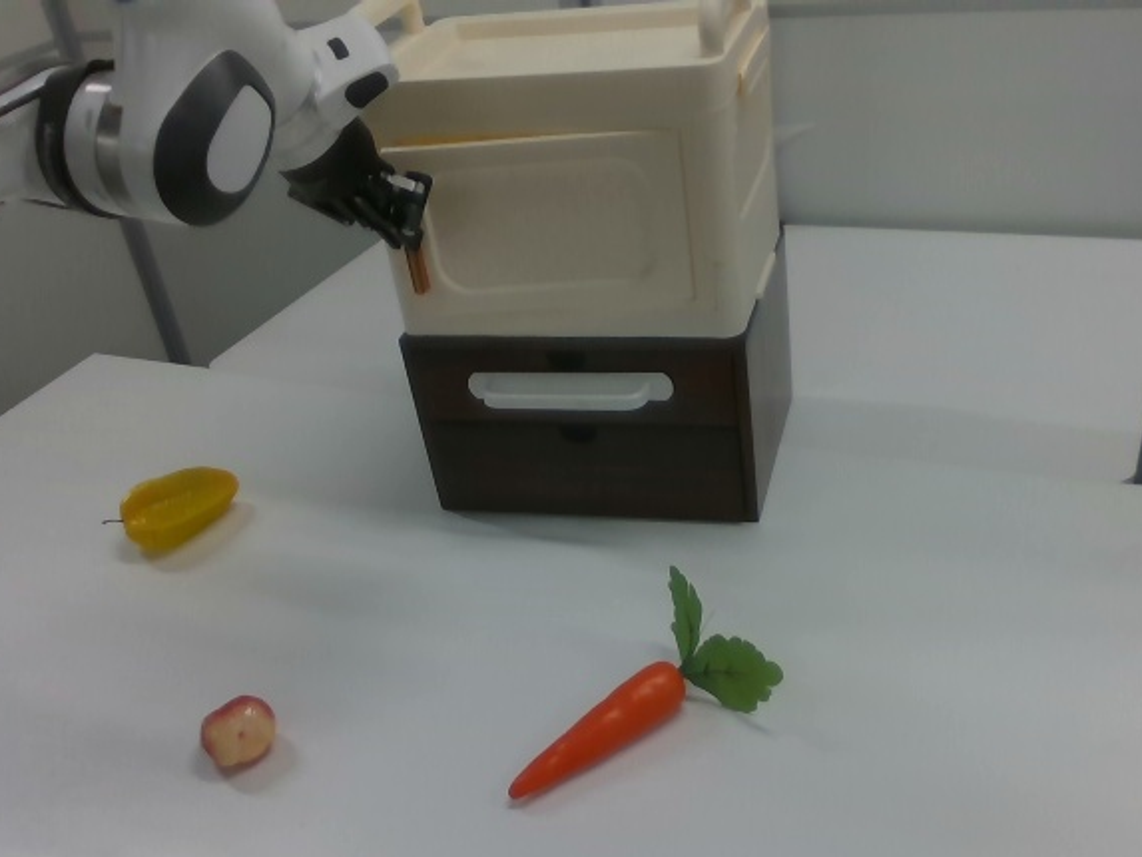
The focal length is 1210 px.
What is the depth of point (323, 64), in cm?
87.3
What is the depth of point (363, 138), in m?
0.936
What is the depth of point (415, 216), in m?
0.999
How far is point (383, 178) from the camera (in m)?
0.968
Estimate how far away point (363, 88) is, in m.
0.881
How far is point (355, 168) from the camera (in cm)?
93.5
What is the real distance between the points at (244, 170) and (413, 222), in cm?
22.9
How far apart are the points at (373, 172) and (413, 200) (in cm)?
3.8
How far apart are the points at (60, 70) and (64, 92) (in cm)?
3.0
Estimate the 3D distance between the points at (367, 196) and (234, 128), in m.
0.208
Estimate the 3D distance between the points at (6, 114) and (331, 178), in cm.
23.0
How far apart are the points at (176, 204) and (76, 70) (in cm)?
12.3
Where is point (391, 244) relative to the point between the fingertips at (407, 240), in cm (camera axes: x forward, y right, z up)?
-1.0, -1.2, -0.5
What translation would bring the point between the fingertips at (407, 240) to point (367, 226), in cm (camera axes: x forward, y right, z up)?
-3.9, -2.8, 0.4
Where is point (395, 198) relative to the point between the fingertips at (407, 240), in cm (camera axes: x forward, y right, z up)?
-6.2, 0.0, 2.3
